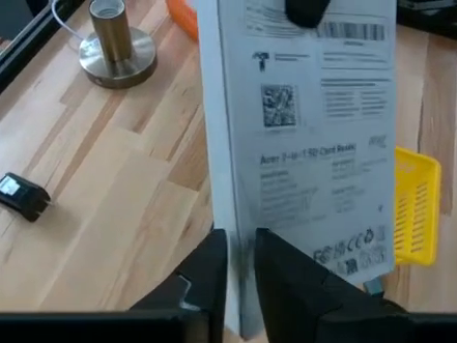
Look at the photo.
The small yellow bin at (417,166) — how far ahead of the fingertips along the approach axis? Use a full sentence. For the fingertips to be even with the small yellow bin at (417,166), the arm must advance 0.232m.
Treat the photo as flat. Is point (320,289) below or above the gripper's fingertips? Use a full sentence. Point (320,289) appears below the gripper's fingertips in the photo.
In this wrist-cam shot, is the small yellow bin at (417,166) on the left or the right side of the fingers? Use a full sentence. The side of the gripper that the small yellow bin at (417,166) is on is the right.
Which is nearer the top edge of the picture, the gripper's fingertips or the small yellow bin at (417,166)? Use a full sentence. The small yellow bin at (417,166) is closer to the top edge than the gripper's fingertips.
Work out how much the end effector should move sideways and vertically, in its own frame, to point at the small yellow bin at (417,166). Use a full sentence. Aligning the claw with the small yellow bin at (417,166) in the tool frame takes 0.195m to the right and 0.040m down.
